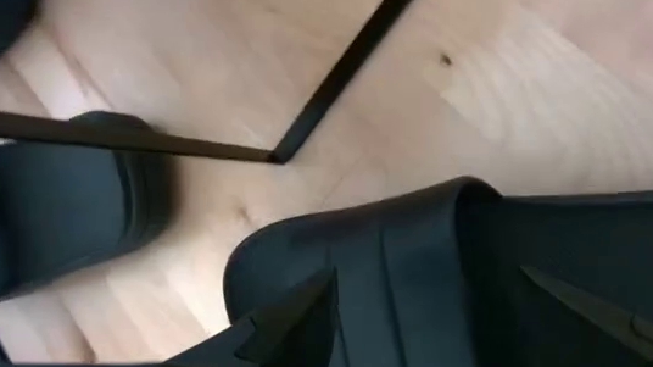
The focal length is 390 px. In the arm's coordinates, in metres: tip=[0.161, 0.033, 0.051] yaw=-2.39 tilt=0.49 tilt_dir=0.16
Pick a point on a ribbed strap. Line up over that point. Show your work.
Ribbed strap: at (408, 273)
Spot straight below the gripper: (449, 260)
Gap right in the image ≈ -0.015 m
Gap up in the image ≈ -0.006 m
Image right, in the arm's axes = (cos(yaw), sin(yaw)) = (cos(-2.39), sin(-2.39)) = (-0.731, -0.683)
Image up, in the arm's axes = (-sin(yaw), cos(yaw)) = (0.683, -0.731)
Move = gap right × image right + gap up × image up = -0.015 × (-0.731, -0.683) + (-0.006) × (0.683, -0.731) = (0.007, 0.015) m
Goal = tip + move = (0.161, 0.033) + (0.007, 0.015) = (0.168, 0.048) m
Distance to move = √(0.007² + 0.015²) = 0.017 m
Lined up before the move (within 0.02 m)? 0.017 < 0.02, so yes
